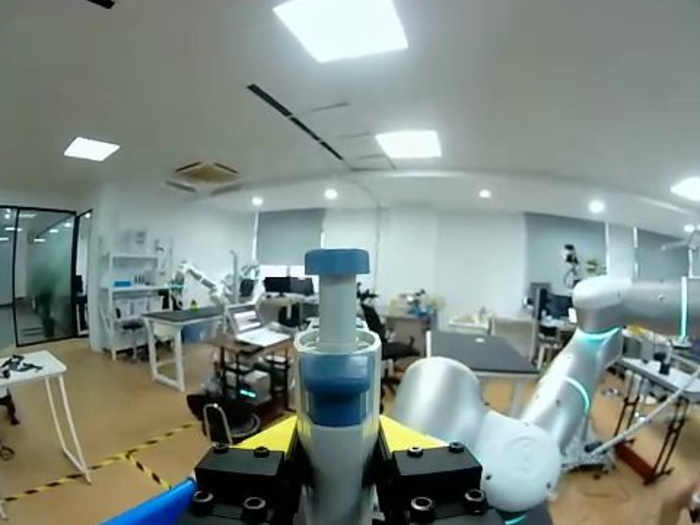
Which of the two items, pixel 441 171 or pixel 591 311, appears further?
pixel 441 171

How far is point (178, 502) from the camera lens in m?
0.201

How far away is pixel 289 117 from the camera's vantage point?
252.3 centimetres

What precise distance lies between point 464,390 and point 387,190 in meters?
4.444

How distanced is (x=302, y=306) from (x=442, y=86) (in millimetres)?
4375

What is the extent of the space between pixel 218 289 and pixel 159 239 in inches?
105.47

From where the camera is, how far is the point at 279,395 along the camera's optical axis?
261.2 centimetres

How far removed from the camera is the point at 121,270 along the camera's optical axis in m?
3.765

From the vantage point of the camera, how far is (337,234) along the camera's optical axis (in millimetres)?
5736

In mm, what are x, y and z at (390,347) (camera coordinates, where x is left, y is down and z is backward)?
(-411, 854, -3025)

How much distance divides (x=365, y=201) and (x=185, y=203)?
3176 millimetres

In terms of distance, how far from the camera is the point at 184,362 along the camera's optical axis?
3465mm

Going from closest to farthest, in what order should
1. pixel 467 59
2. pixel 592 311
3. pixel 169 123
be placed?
pixel 592 311 → pixel 467 59 → pixel 169 123

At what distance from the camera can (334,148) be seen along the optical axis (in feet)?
10.739

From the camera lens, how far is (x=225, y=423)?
1120 mm

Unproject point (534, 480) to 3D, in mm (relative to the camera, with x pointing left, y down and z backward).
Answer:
(-179, 195, -198)

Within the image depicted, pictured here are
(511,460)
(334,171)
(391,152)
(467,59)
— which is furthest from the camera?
(334,171)

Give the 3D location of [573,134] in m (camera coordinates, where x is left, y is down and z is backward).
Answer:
(-2.018, -1.235, -2.097)

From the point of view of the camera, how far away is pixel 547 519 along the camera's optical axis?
0.382 m

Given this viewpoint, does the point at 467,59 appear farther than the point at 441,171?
No

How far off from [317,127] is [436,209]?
3.023 metres

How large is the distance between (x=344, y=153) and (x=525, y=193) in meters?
2.520

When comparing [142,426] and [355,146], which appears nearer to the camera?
[142,426]
